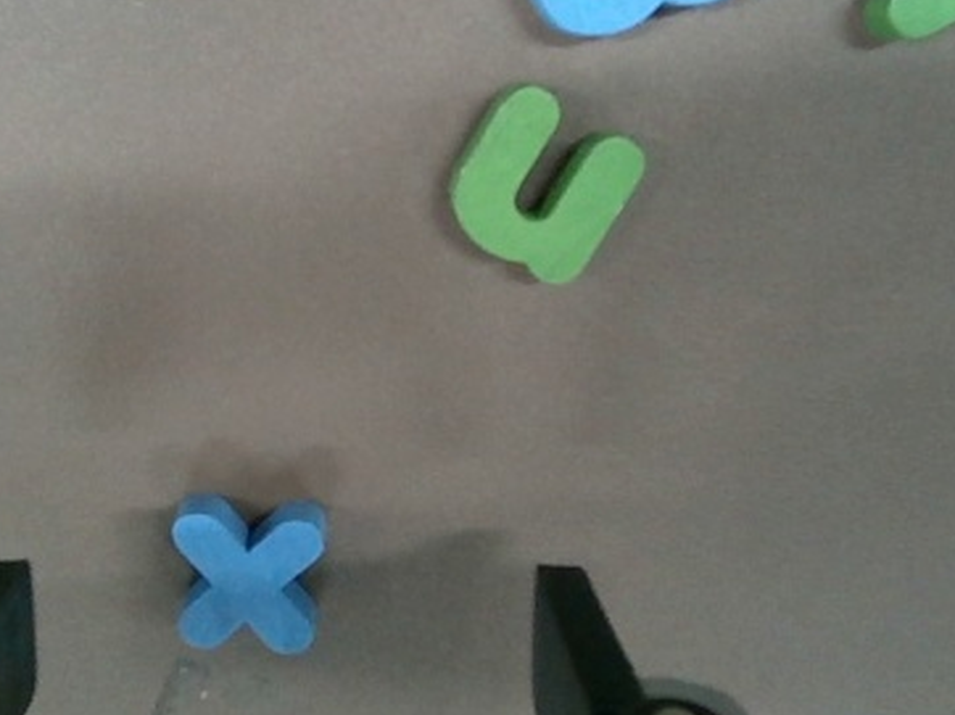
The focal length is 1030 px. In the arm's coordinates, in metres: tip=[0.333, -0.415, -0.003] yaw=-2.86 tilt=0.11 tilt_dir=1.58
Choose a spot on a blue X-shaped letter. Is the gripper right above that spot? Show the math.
Blue X-shaped letter: pixel (246, 568)
Going straight down, the gripper lands at: (282, 633)
Error right in the image ≈ -0.006 m
Error up in the image ≈ 0.012 m
Image right, in the arm's axes = (cos(yaw), sin(yaw)) = (cos(-2.86), sin(-2.86)) = (-0.961, -0.278)
Image up, in the arm's axes = (-sin(yaw), cos(yaw)) = (0.278, -0.961)
Move = error right × image right + error up × image up = -0.006 × (-0.961, -0.278) + 0.012 × (0.278, -0.961) = (0.009, -0.010) m
New position = tip + move = (0.333, -0.415) + (0.009, -0.010) = (0.342, -0.425) m
Distance to move = √(0.009² + (-0.010)²) = 0.013 m
Lined up (within 0.02 m)? 0.013 < 0.02, so yes
